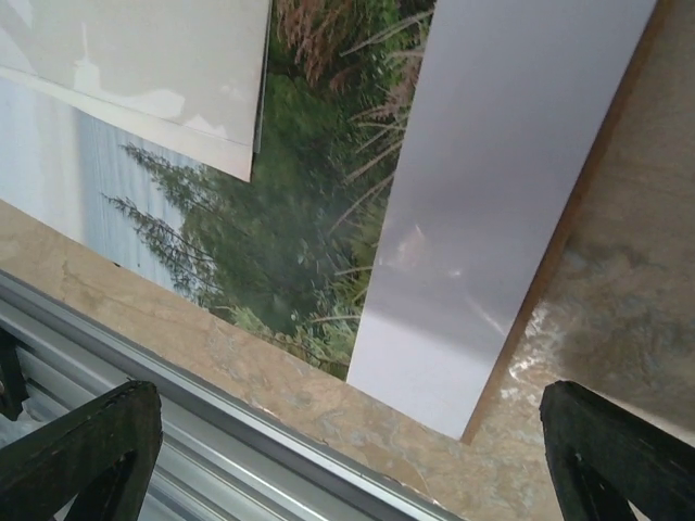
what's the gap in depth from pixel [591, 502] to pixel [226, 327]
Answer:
2.9 inches
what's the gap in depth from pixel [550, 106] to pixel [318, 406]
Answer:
2.6 inches
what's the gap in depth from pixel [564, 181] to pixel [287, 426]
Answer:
2.9 inches
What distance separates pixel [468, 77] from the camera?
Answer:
3.4 inches
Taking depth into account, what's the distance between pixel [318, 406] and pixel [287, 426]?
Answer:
0.8 inches
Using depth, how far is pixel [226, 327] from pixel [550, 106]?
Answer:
4.9 inches
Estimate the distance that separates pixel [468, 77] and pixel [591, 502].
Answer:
3.5 inches
